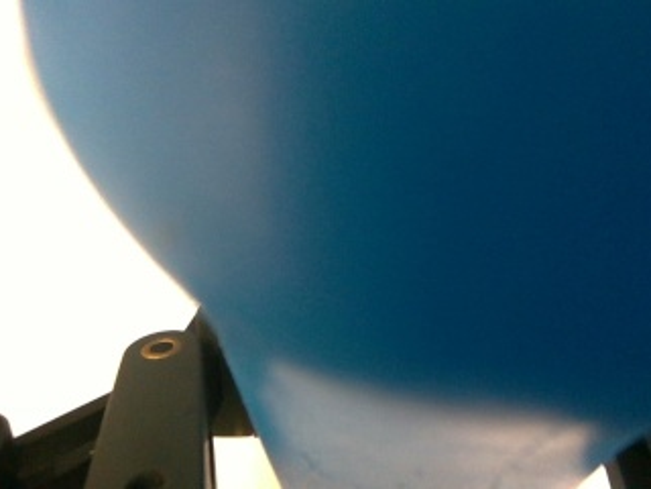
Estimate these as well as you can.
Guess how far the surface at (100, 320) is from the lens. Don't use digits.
Nineteen centimetres
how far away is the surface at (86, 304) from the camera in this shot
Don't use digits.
Twenty centimetres
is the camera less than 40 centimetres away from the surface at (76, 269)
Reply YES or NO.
YES
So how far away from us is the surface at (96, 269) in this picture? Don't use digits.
Twenty-one centimetres
